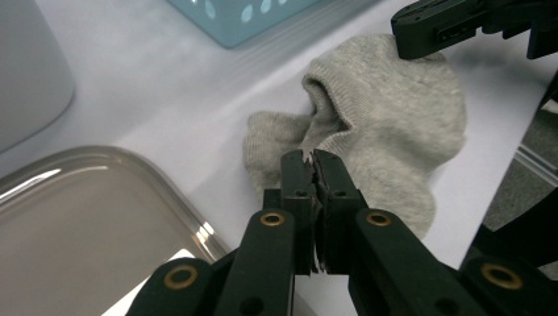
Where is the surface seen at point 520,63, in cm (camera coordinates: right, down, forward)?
(18.3, -7.2, 21.5)

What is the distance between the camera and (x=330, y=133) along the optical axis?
0.13m

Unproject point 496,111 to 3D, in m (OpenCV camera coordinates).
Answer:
(0.143, -0.031, 0.186)

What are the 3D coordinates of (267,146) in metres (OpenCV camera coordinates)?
(-0.005, -0.005, 0.131)

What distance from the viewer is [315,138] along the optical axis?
0.13 meters

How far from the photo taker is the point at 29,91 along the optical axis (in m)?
0.11

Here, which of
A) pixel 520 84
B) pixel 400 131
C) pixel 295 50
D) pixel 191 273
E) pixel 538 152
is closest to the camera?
pixel 191 273

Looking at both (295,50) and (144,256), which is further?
(295,50)

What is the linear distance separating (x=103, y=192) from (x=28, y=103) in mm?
46

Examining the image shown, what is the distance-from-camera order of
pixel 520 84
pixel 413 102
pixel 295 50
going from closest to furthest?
pixel 413 102, pixel 295 50, pixel 520 84

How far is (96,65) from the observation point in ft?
0.50

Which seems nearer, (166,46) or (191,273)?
(191,273)

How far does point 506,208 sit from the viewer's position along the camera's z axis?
903 mm

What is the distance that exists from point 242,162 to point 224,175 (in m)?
0.01

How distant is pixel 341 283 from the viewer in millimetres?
120

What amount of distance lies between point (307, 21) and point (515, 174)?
1116 mm

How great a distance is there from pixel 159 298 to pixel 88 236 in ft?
0.27

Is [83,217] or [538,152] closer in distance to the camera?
[83,217]

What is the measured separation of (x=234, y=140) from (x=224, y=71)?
0.05m

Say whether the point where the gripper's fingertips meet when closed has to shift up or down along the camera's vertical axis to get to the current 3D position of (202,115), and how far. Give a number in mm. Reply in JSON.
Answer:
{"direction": "up", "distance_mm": 24}

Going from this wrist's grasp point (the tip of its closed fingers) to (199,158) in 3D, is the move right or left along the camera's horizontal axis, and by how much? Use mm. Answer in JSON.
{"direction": "left", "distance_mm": 48}

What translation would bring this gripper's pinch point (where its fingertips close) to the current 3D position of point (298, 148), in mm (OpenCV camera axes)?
(-1, -7, 20)

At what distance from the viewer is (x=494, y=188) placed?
0.16 meters

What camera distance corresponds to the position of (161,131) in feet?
0.46

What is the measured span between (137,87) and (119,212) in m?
0.07

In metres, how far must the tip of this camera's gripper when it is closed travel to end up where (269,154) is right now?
0.02

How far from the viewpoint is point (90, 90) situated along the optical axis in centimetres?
14.5
